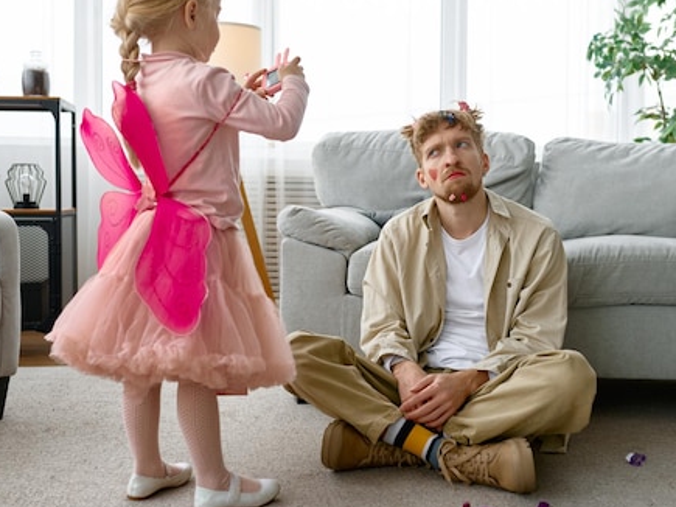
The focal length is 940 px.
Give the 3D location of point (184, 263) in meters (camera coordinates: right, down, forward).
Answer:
(-0.27, 0.02, 1.65)

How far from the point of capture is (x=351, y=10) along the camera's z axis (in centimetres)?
455

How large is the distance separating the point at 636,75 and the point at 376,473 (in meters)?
3.34

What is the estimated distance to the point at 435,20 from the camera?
4.68 metres

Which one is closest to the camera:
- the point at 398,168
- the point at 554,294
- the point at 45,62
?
the point at 554,294

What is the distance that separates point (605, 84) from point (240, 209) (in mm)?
3199

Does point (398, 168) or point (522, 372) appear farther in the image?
point (398, 168)

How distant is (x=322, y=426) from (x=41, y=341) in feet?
6.68

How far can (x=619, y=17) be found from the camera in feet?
14.8

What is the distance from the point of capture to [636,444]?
7.24 feet

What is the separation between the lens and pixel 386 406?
1.97 m

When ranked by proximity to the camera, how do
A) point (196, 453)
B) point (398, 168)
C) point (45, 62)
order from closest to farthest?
1. point (196, 453)
2. point (398, 168)
3. point (45, 62)

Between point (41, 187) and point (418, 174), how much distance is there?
2.57 metres

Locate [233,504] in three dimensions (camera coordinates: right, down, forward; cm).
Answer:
(-19, 46, 173)

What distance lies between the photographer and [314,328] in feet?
8.35

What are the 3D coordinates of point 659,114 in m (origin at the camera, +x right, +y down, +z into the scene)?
(1.52, -0.66, 4.38)

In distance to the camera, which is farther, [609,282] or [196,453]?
[609,282]

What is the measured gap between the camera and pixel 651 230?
279cm

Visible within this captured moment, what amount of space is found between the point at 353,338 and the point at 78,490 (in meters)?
0.90

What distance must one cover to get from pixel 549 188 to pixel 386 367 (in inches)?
44.9

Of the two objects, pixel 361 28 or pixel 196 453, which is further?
pixel 361 28

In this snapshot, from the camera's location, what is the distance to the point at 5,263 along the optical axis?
2.43 metres

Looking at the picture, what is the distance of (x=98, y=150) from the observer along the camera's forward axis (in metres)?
1.85
